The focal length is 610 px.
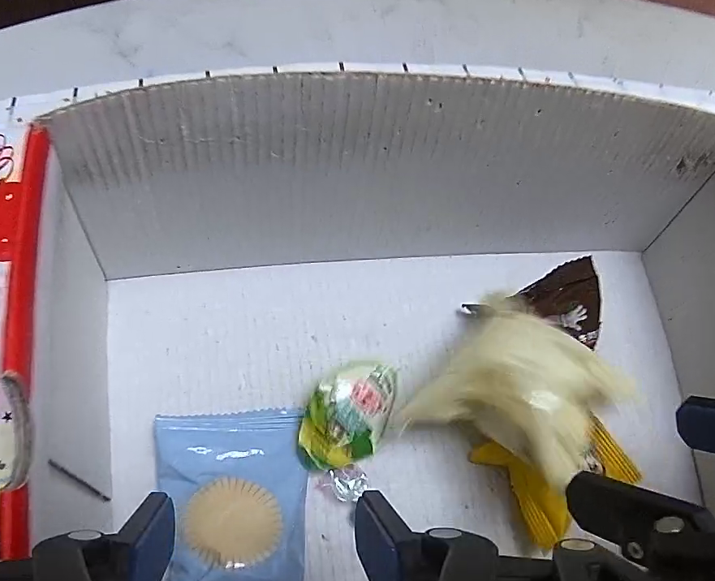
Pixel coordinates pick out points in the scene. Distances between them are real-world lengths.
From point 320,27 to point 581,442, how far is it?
0.933ft

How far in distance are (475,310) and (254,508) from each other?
0.131 metres

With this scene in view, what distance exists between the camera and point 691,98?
0.386m

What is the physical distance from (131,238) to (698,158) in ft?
0.814

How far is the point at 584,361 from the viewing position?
216 millimetres

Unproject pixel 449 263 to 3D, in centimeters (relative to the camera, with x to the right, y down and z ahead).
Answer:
(4.3, -1.3, 28.5)

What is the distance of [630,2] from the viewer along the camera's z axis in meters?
0.438

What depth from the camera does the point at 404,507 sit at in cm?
23.1

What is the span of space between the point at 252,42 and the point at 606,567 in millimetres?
338

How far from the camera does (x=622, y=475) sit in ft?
0.756

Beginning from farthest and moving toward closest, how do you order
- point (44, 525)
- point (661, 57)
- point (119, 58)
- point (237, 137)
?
point (661, 57), point (119, 58), point (237, 137), point (44, 525)

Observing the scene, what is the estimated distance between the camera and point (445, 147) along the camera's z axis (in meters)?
0.221

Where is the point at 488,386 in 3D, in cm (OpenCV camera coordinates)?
(4.7, 3.3, 21.2)

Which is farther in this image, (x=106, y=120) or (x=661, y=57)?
(x=661, y=57)

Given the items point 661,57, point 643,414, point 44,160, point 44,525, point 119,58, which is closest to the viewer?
point 44,525

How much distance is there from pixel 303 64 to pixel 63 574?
0.316 metres

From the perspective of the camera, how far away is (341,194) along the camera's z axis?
0.775ft

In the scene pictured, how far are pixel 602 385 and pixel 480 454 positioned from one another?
0.059 metres

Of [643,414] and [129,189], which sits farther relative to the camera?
[643,414]

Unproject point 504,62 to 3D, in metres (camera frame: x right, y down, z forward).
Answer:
(0.098, -0.148, 0.367)

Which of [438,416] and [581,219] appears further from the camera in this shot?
[581,219]

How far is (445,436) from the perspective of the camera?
0.811 ft

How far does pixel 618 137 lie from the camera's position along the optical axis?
225mm
